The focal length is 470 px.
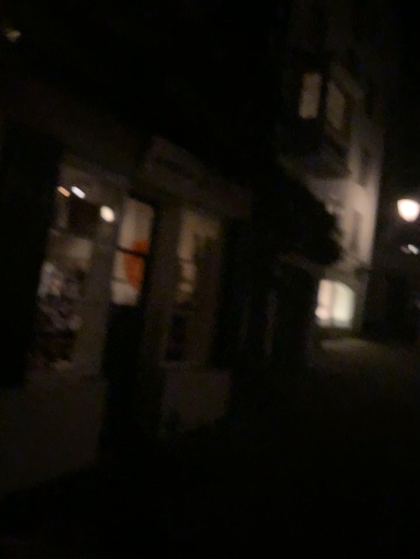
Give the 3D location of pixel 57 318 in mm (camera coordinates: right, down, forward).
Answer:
(-1217, 363, 3787)

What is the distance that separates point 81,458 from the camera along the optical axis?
148 inches

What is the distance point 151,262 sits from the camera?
4.72 meters

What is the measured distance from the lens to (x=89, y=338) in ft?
13.2

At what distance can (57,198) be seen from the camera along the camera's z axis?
11.1 ft

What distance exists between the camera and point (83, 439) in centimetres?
379

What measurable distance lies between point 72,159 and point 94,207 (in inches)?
18.0

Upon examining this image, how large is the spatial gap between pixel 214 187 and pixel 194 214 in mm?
328

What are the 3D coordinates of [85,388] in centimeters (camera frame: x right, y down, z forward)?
(-100, 93, 384)

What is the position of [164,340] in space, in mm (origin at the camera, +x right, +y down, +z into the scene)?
(-453, 676, 4758)

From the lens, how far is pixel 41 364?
3488 mm

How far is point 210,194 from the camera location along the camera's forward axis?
4.78m

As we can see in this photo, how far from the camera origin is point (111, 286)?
4.28 meters

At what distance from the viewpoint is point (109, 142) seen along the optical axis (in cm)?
373
